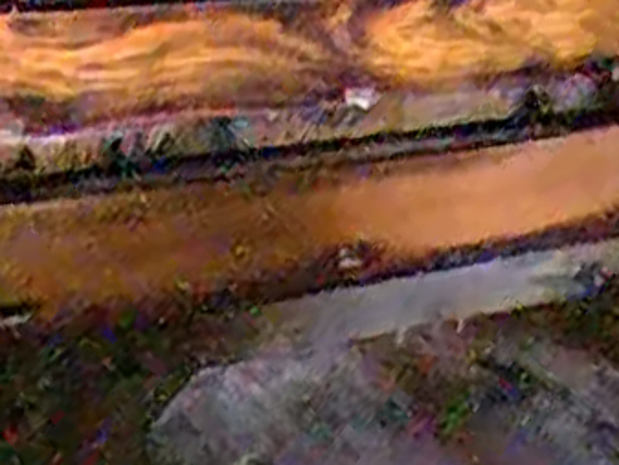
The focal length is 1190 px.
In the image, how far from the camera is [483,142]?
2.579 feet

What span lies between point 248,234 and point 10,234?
14.9 centimetres

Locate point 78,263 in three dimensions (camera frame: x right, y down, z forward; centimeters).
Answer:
(-13.3, 1.8, 68.2)

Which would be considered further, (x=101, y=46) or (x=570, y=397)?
(x=570, y=397)

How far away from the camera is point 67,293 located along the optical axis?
681mm

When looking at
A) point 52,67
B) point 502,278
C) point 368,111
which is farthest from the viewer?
point 502,278

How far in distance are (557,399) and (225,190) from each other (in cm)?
43.9

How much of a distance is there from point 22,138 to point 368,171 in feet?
0.73

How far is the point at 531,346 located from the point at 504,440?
8.3 centimetres

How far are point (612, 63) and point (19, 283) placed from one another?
16.91 inches

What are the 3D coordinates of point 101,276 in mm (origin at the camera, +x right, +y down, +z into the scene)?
(-121, 26, 691)

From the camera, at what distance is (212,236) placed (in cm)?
72.4

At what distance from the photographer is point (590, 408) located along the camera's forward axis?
40.42 inches

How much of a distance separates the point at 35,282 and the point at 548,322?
1.641ft

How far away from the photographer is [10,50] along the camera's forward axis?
2.107 ft

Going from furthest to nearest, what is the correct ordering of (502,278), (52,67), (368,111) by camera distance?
(502,278), (368,111), (52,67)

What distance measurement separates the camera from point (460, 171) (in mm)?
788

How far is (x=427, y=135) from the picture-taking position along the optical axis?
2.506 ft

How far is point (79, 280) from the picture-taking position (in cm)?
68.4

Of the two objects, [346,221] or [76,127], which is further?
[346,221]

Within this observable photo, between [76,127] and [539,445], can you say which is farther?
[539,445]

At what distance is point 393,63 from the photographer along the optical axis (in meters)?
0.74

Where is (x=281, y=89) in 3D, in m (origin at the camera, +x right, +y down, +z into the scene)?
(-0.017, -0.086, 0.721)
